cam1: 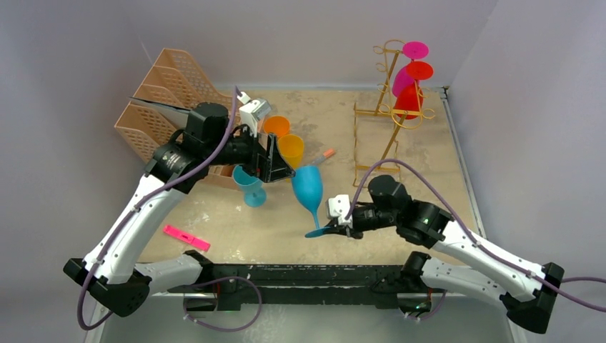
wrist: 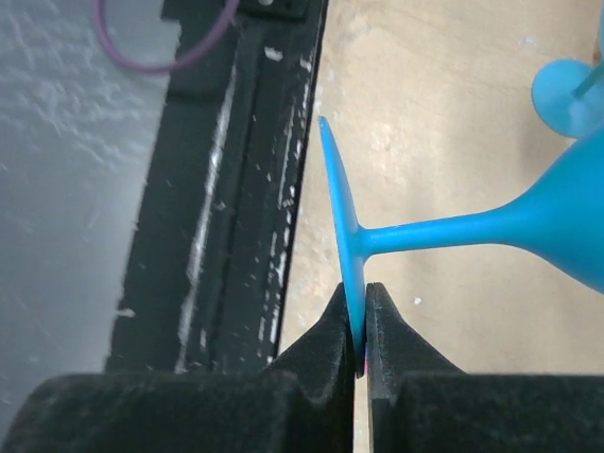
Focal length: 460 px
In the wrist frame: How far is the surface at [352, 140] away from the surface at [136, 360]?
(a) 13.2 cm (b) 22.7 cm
(b) 22.7 cm
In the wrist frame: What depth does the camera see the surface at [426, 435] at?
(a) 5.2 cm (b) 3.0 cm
(b) 3.0 cm
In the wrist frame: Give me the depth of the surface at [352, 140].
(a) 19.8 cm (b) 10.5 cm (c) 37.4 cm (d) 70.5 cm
(c) 37.4 cm
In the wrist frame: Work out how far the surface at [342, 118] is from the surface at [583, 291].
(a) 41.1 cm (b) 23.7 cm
(b) 23.7 cm
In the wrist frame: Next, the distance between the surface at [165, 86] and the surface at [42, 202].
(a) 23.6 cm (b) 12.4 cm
(b) 12.4 cm
